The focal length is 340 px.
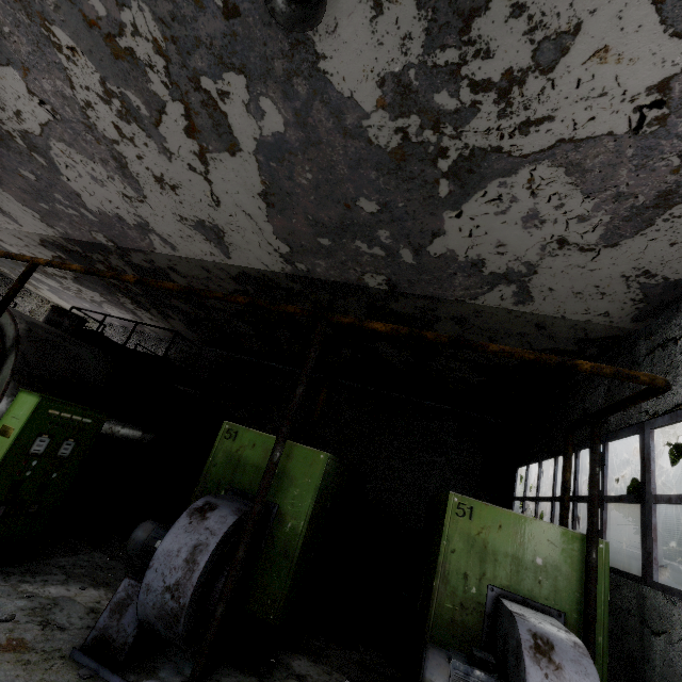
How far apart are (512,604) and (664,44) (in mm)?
5984

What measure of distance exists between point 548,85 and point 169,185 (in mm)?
6545

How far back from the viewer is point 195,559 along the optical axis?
392 centimetres

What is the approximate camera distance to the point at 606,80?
3318mm

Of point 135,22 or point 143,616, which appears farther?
point 135,22

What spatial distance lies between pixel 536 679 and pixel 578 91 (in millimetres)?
5658

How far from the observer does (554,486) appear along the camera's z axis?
9.09 meters

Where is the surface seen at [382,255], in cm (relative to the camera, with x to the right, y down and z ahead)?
(82, -172, 685)

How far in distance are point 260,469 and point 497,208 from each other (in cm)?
551

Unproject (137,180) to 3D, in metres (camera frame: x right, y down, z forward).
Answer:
(-4.19, -3.31, 7.04)

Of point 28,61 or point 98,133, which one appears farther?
point 98,133

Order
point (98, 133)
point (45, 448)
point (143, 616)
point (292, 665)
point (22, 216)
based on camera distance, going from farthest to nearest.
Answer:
point (22, 216)
point (98, 133)
point (45, 448)
point (292, 665)
point (143, 616)

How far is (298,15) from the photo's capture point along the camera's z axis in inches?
130

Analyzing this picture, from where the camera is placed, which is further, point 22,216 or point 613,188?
point 22,216

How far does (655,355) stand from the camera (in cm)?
591

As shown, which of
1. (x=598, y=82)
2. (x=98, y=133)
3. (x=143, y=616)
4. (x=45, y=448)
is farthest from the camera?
(x=98, y=133)

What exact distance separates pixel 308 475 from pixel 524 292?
523cm

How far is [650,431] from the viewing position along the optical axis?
5703 millimetres

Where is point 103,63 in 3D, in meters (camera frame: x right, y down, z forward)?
(-3.34, -3.91, 4.80)

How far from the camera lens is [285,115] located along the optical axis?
4.70m

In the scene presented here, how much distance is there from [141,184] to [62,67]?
2.21 meters

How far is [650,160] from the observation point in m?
3.84

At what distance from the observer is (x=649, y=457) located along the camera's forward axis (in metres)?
5.58
